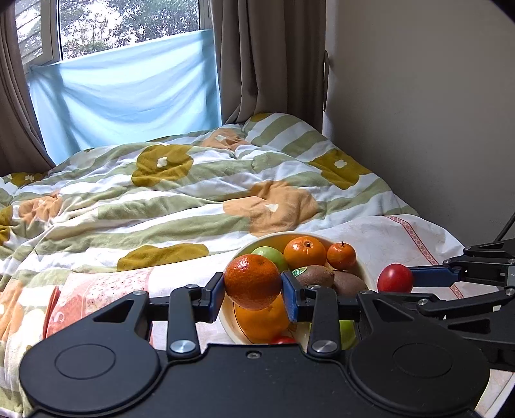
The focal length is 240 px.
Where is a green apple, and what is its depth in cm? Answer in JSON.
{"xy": [269, 250], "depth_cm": 30.0}
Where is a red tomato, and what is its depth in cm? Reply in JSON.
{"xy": [396, 277], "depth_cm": 16.0}
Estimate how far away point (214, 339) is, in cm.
26.3
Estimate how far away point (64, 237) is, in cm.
62.8
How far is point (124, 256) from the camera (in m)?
0.597
